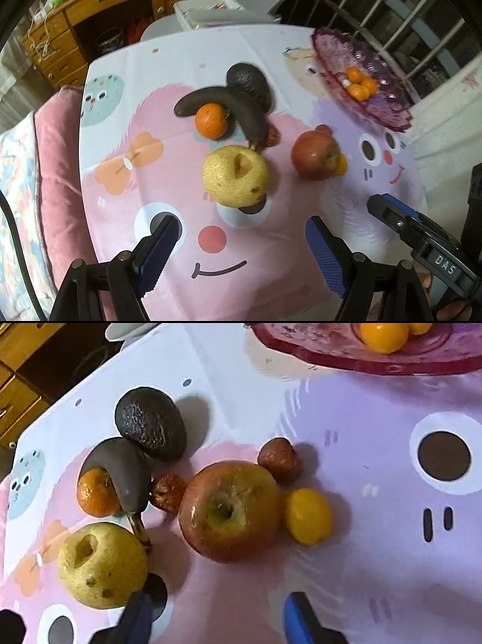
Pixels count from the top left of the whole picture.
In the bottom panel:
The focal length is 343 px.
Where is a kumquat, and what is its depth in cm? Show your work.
Location: (307, 516)
Endpoints: (309, 488), (309, 546)
Span in pixels = 546 - 488 = 58 px
Actual span ≈ 3.5 cm
Depth = focal length × actual span / span in pixels = 343 × 3.5 / 58 = 20.7 cm
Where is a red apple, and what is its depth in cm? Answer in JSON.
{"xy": [231, 509], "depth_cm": 20.1}
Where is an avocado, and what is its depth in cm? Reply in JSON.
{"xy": [150, 424], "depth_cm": 27.9}
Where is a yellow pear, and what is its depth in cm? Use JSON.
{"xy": [102, 565], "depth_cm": 22.5}
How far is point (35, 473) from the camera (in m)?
0.431
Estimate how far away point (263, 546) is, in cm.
20.5
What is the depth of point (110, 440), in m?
0.297
